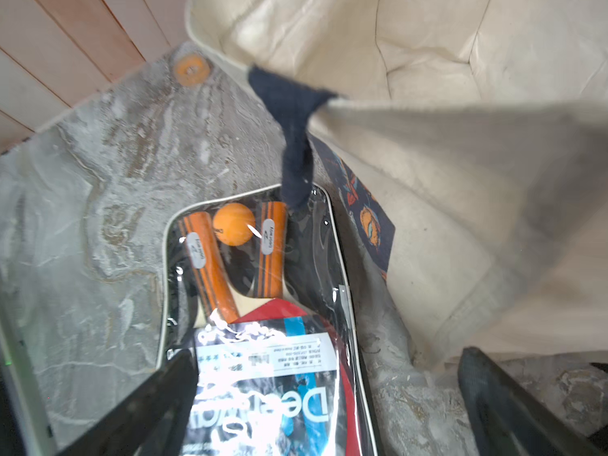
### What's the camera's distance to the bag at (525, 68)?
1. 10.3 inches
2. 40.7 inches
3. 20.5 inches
1

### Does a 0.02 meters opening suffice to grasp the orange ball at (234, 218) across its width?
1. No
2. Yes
1

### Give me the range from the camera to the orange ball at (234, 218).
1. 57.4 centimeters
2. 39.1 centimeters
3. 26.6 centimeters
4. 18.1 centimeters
3

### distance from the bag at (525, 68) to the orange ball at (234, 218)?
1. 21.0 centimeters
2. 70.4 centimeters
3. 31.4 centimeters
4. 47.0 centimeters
3

